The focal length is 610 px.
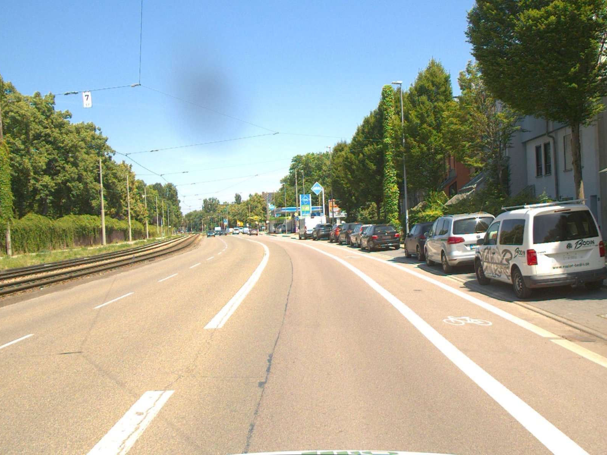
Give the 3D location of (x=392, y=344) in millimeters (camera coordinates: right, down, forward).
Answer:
(1177, 1478, 8136)

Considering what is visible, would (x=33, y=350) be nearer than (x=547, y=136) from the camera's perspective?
Yes

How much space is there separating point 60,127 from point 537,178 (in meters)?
53.8

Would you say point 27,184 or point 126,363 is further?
point 27,184

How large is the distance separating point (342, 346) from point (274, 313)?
9.77 feet

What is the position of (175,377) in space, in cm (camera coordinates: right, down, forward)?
(-136, 151, 652)

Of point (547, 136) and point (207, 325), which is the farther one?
point (547, 136)

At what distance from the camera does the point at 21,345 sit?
31.0 feet

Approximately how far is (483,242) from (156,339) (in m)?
8.82

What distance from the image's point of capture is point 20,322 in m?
12.4

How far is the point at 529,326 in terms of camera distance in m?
9.64

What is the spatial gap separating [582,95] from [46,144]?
6114cm

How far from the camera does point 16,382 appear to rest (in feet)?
22.6

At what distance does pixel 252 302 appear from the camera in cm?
1233

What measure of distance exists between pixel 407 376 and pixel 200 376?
7.26 ft

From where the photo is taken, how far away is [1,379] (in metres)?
7.07

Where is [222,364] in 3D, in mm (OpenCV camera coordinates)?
(-939, 1516, 7118)

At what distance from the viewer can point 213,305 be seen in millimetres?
12298

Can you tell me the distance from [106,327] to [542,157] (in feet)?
83.2

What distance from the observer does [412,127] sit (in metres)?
38.7

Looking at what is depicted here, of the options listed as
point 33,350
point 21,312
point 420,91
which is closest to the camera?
point 33,350

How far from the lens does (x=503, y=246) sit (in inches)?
540

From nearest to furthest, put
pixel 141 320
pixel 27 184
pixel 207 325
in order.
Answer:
1. pixel 207 325
2. pixel 141 320
3. pixel 27 184
